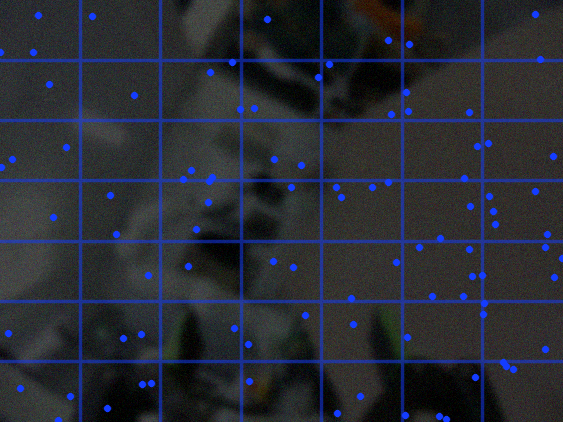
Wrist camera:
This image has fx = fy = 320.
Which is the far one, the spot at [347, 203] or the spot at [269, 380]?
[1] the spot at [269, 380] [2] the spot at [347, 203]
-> [1] the spot at [269, 380]
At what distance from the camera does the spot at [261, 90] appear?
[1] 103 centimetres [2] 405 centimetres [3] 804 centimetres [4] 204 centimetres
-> [2] 405 centimetres
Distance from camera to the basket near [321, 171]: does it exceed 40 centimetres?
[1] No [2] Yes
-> [2] Yes
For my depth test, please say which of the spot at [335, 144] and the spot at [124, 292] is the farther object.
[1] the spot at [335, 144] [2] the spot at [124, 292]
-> [2] the spot at [124, 292]
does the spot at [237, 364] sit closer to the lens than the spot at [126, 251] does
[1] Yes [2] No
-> [2] No
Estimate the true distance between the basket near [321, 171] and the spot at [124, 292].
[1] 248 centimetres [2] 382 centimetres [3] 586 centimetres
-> [2] 382 centimetres
